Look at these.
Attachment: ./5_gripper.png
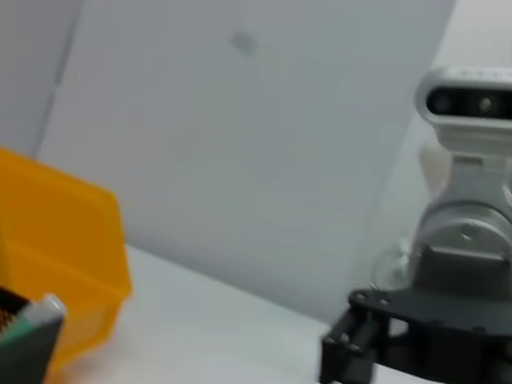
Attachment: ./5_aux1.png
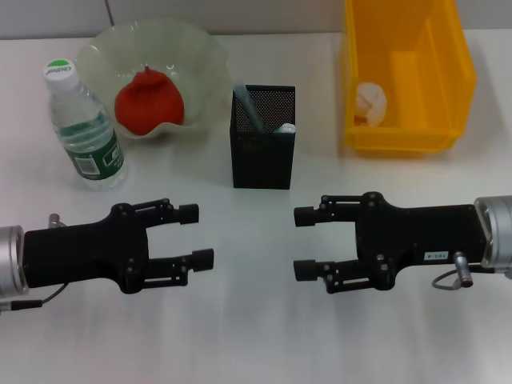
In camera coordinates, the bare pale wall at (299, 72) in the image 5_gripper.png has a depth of 86 cm.
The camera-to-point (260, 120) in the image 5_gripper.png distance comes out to 87 cm.
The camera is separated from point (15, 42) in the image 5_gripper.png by 77 cm.
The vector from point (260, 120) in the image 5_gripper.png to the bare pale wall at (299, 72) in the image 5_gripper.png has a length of 7 cm.
